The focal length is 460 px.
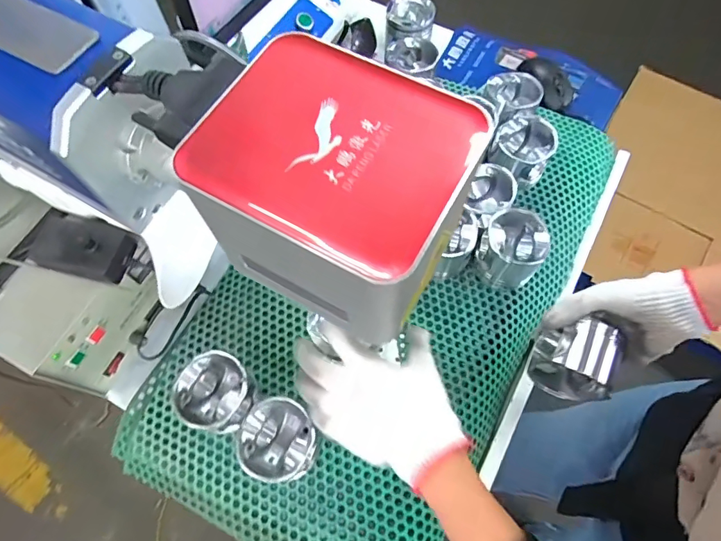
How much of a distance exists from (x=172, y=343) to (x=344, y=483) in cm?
27.2

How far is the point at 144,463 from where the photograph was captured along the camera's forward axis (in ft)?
1.702

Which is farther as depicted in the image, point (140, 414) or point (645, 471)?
point (140, 414)

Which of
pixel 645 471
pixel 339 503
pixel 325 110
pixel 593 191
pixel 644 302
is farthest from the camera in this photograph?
pixel 593 191

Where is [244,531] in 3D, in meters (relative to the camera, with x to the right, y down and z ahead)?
(-0.125, 0.282, 0.497)

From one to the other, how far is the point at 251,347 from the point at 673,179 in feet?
5.567

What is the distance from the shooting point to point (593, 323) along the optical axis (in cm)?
45.0

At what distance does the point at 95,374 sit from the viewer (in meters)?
0.544

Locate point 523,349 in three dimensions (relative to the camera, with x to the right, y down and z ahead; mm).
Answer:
(211, 103, 598)

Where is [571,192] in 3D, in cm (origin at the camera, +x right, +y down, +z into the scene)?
(30.7, -11.3, 67.1)

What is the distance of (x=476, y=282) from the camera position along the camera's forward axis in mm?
600

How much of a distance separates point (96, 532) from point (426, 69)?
1.277m

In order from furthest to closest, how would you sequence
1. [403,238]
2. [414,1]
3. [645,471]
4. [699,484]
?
1. [414,1]
2. [645,471]
3. [699,484]
4. [403,238]

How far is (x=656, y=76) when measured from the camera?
1.430m

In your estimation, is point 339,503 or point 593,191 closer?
point 339,503

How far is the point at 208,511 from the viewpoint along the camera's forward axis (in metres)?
0.510

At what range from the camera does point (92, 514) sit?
44.71 inches

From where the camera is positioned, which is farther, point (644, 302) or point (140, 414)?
point (140, 414)

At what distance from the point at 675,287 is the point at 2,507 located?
4.830 feet

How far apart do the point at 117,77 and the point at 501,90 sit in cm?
56.6

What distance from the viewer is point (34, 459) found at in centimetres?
122.2

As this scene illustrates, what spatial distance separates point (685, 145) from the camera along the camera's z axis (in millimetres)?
1565

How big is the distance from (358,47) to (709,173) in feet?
4.753
